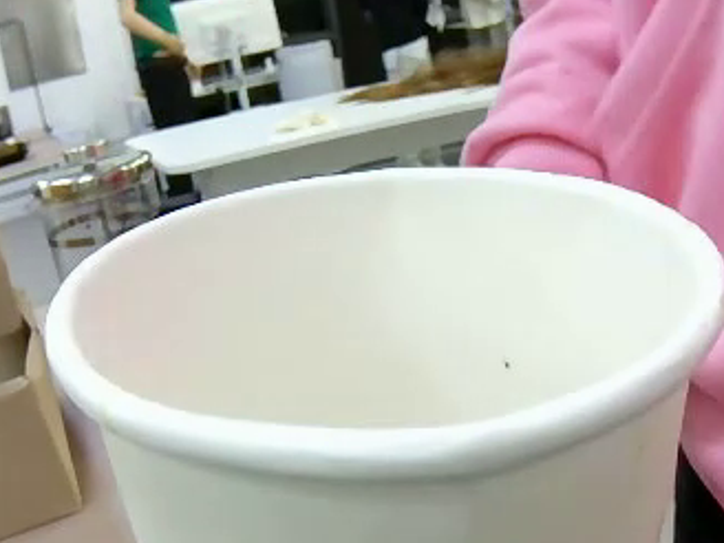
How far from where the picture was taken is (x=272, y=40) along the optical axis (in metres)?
5.03

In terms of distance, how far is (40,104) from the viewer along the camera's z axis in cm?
574.7

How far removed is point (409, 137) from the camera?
1.61 meters

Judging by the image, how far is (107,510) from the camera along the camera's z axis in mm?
436

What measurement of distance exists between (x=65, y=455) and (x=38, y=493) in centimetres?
2.8

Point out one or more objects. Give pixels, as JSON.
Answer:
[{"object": "cup", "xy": [385, 455]}]

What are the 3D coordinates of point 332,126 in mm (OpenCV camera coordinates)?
(-60, -292, 1604)

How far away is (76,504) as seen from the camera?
0.44 m

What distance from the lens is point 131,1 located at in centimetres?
398.8

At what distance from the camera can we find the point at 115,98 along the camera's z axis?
5.99 metres

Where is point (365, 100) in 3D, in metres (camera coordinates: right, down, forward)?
(0.008, -0.405, 1.874)

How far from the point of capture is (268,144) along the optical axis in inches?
60.66
